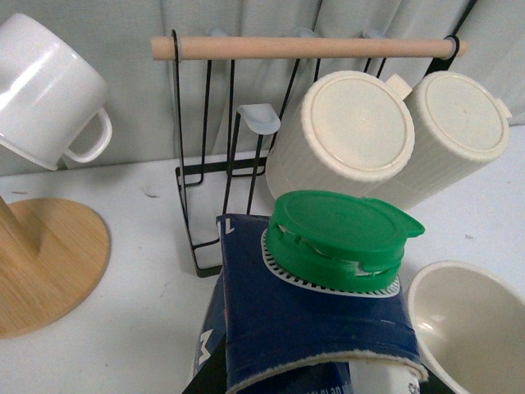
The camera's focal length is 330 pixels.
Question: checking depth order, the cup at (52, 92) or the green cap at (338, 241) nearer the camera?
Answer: the green cap

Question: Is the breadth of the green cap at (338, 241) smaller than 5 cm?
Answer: yes

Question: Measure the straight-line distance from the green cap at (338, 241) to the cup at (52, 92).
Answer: 19.3 cm

